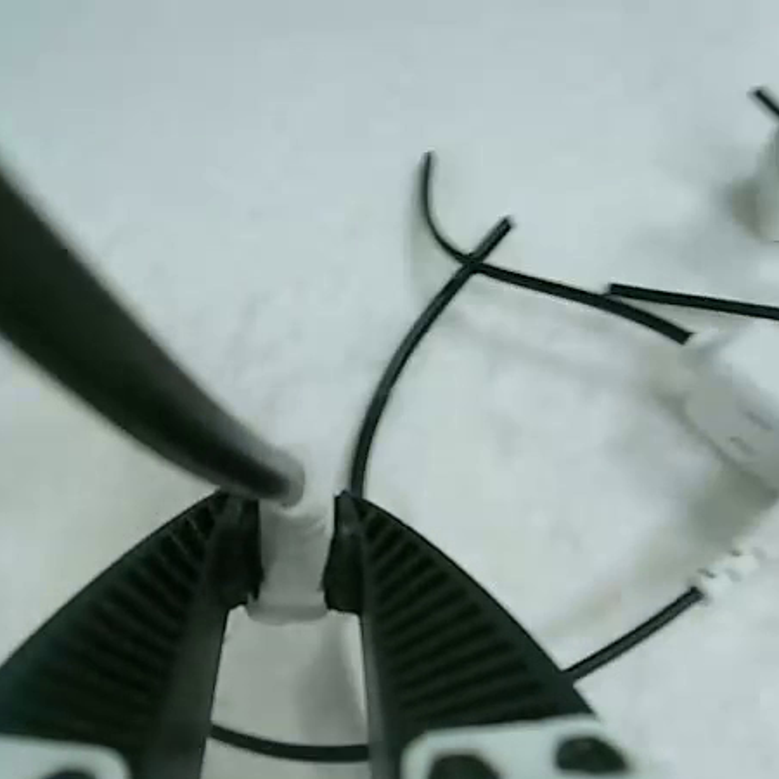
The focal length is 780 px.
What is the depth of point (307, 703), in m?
0.190
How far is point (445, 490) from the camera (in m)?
0.214
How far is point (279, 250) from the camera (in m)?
0.276
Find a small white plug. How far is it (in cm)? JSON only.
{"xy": [288, 582], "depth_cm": 12.8}
